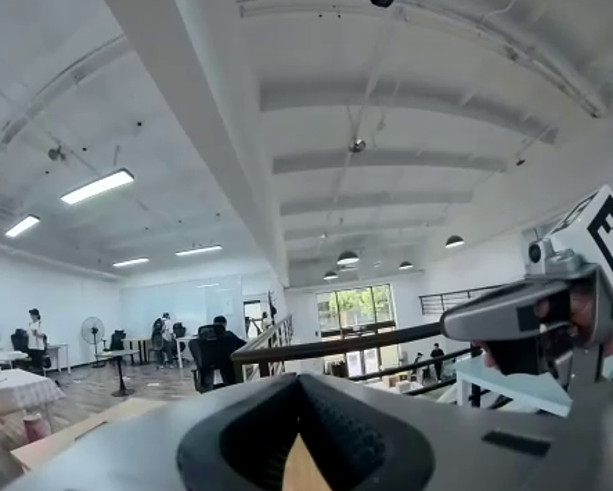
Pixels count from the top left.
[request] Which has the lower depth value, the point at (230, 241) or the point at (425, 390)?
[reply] the point at (425, 390)
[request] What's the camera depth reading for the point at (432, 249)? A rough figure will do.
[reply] 6.1 meters
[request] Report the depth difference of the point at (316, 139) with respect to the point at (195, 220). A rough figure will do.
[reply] -1.6 meters
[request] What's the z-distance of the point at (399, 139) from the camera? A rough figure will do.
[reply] 3.4 meters
